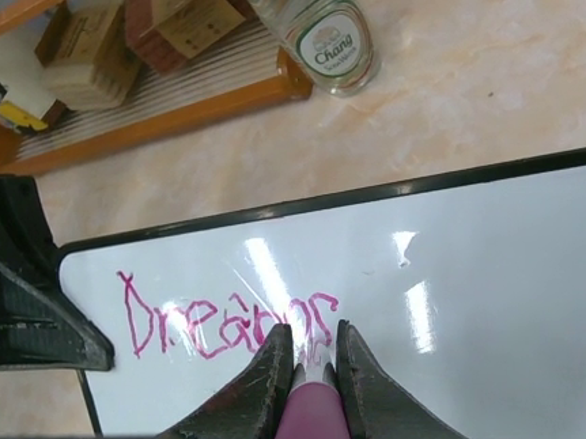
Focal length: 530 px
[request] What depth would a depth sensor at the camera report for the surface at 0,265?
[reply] 27.9 cm
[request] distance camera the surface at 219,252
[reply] 23.7 cm
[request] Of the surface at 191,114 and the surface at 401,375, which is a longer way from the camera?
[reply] The surface at 191,114
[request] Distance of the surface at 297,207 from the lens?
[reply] 21.5 cm
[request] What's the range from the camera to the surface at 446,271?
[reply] 19.0 cm
